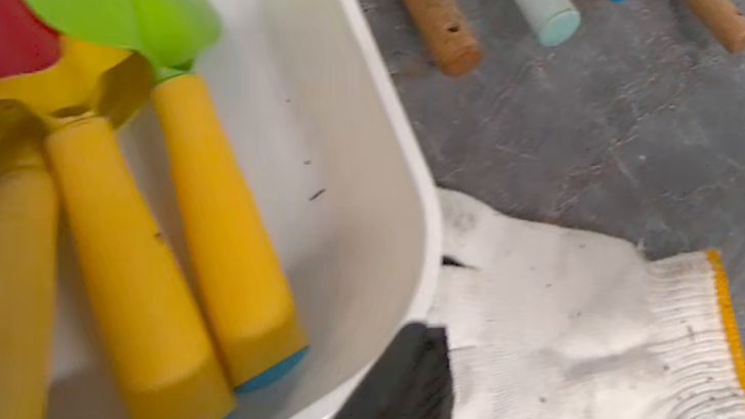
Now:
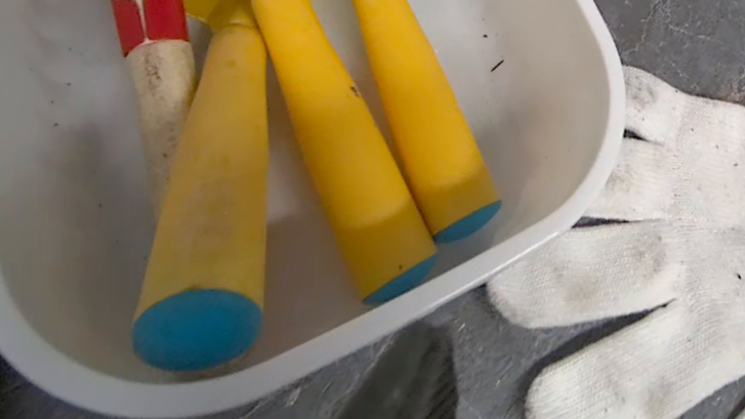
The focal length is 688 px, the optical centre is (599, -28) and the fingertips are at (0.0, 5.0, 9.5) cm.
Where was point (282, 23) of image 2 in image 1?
[80, 166]
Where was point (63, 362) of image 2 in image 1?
out of view
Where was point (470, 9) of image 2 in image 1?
[293, 134]
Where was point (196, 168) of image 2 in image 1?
out of view
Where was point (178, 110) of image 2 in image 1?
out of view
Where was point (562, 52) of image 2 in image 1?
[381, 182]
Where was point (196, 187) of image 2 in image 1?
out of view
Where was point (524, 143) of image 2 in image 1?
[338, 276]
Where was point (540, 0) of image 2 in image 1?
[362, 129]
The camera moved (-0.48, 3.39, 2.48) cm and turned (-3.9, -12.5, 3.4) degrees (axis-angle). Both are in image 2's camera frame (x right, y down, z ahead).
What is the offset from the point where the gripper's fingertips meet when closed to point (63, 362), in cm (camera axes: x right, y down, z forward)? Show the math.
Match in image 1: out of view, so can't triangulate
Estimated depth ~ 13.9 cm
Right of the camera ~ -10.9 cm
Down from the camera ~ 7.4 cm
From the fingertips = (right, down, depth) - fingertips = (-10.9, 7.4, 13.9) - (0.0, 5.0, 9.5) = (-10.9, 2.4, 4.4) cm
Would closing now pinch that exact spot? no
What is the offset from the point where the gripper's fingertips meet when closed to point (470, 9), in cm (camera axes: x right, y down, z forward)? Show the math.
Match in image 1: (293, 134)
Lens distortion: small, but non-square pixels can throw off triangulation
Estimated depth ~ 27.3 cm
Right of the camera = (x - centre x) * depth / focal length = (470 - 599) * 27.3 / 688 = -5.1 cm
Down from the camera = (y - centre y) * depth / focal length = (9 - (-28)) * 27.3 / 688 = 1.5 cm
From the fingertips = (right, down, depth) - fingertips = (-5.1, 1.5, 27.3) - (0.0, 5.0, 9.5) = (-5.1, -3.5, 17.8) cm
Would closing now pinch that exact spot? no
